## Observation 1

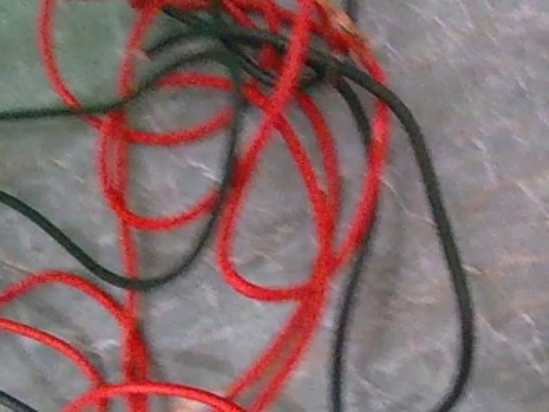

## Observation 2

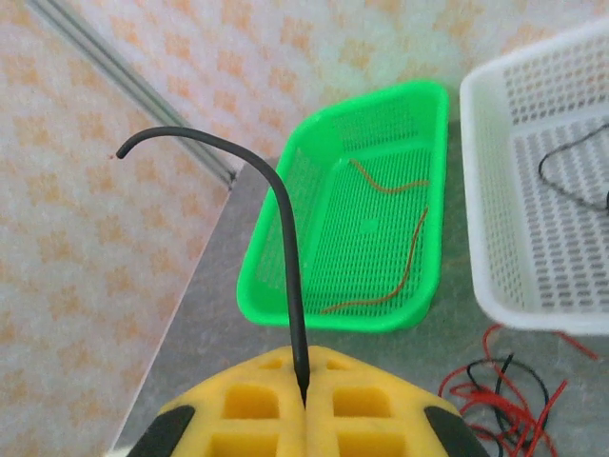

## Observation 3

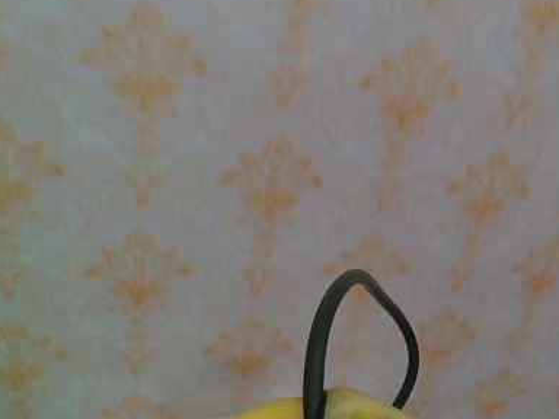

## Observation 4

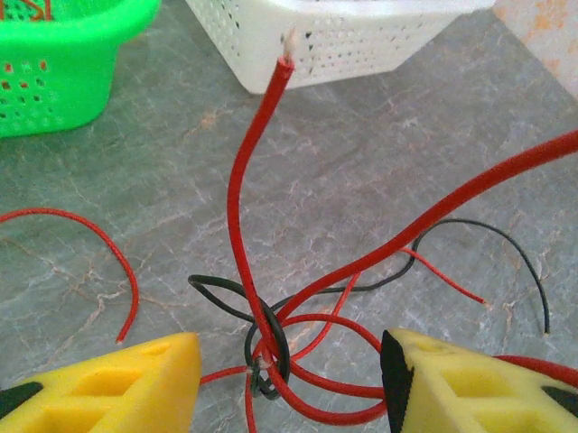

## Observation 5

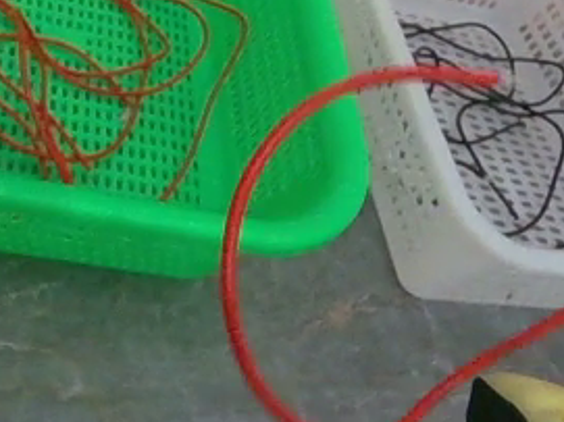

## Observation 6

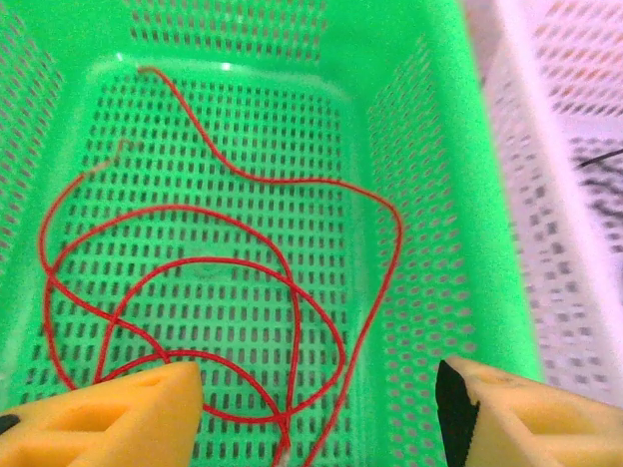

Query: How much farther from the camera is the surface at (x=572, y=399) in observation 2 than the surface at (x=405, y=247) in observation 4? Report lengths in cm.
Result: 5.5 centimetres.
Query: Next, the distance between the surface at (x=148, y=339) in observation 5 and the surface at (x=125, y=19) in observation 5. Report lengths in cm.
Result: Around 21.9 centimetres.
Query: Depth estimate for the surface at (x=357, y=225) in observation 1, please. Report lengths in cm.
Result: Around 15.1 centimetres.
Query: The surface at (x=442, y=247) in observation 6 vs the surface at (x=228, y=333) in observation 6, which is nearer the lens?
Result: The surface at (x=442, y=247) in observation 6.
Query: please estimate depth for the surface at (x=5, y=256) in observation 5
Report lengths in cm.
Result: Around 39.3 centimetres.
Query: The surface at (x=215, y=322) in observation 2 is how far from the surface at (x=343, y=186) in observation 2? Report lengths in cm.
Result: Around 31.5 centimetres.
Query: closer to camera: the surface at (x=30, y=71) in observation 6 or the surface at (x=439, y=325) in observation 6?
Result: The surface at (x=439, y=325) in observation 6.
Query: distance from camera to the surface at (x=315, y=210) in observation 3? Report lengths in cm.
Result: Around 34.4 centimetres.
